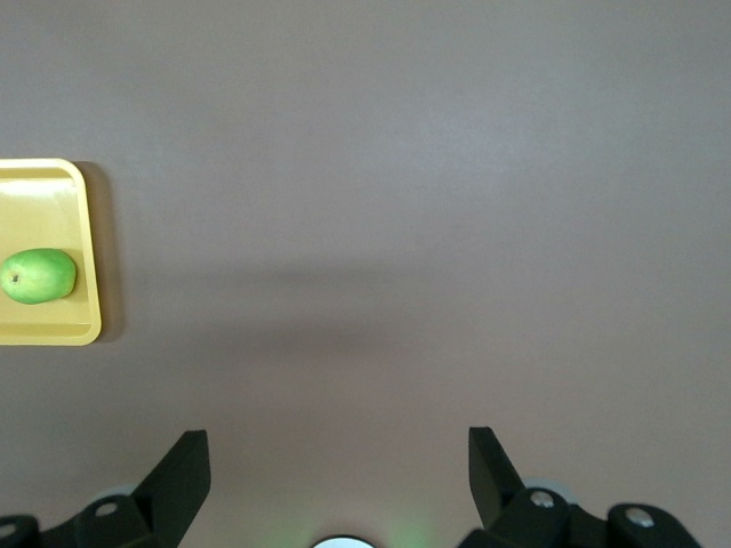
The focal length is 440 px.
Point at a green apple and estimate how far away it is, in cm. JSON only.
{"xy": [37, 276], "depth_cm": 57.6}
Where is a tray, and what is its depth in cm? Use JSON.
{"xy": [43, 208], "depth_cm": 62.6}
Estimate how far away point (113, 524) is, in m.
0.098
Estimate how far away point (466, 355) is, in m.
0.629
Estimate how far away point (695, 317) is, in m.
0.596
